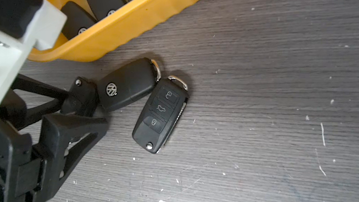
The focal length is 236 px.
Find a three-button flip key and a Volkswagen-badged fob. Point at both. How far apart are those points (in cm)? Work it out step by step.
Three-button flip key: pixel (160, 114), depth ≈ 21.4 cm
Volkswagen-badged fob: pixel (127, 84), depth ≈ 22.8 cm
Offset across the image ≈ 4.2 cm
Depth offset = 22.8 - 21.4 = 1.4 cm
Straight-line distance = √(offset across the image² + depth offset²) = √(4.2² + 1.4²) = 4.4 cm
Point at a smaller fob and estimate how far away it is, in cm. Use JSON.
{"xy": [82, 96], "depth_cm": 24.0}
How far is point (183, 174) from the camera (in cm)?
22.3
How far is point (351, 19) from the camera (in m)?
0.181
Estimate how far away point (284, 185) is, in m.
0.192
